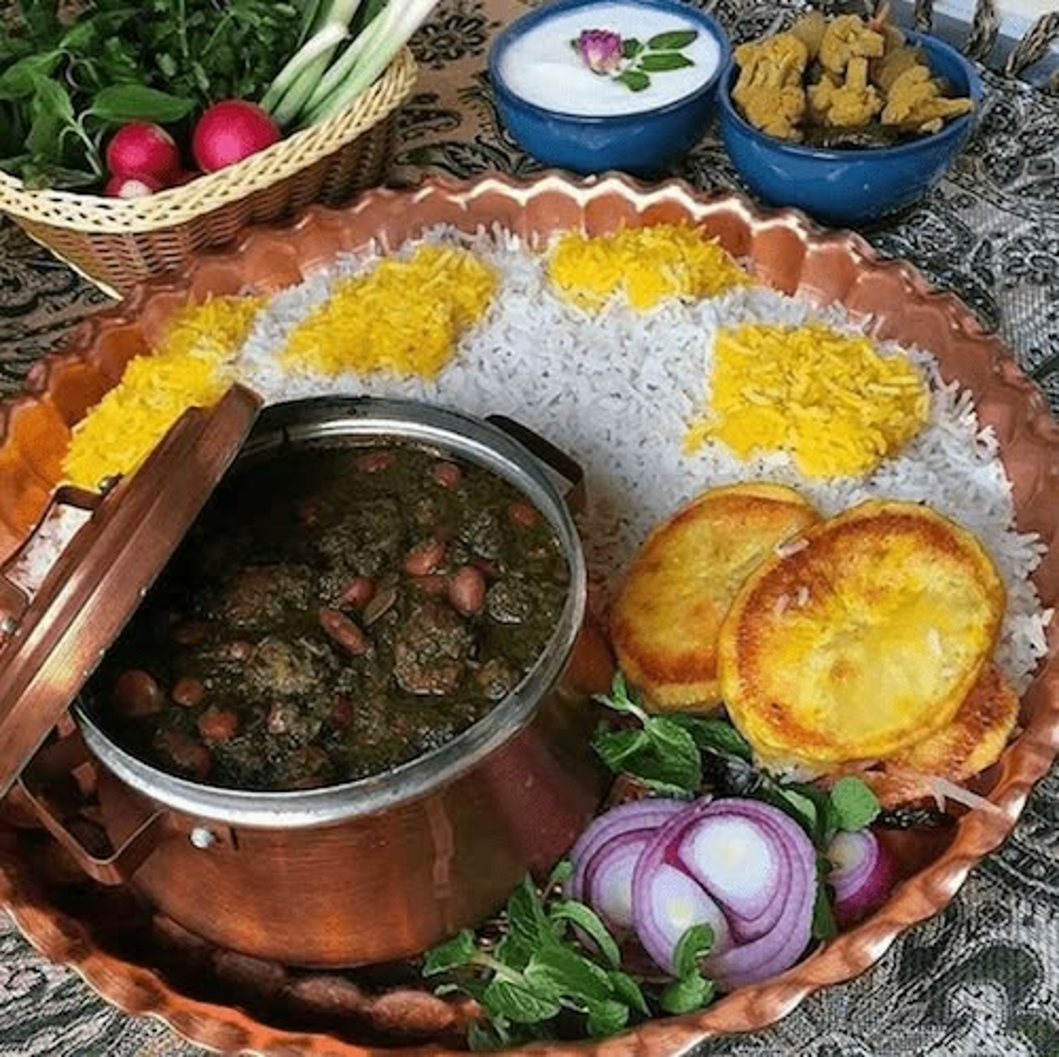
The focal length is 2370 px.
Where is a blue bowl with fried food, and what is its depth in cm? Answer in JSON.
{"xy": [852, 168], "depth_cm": 82.5}
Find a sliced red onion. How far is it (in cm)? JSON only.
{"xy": [721, 899], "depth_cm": 62.9}
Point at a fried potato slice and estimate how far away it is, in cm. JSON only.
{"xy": [860, 636], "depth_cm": 65.4}
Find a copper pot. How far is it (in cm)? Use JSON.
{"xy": [388, 818], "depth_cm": 60.3}
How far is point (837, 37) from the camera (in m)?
0.855
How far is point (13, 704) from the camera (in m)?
0.582
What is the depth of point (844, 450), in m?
0.721
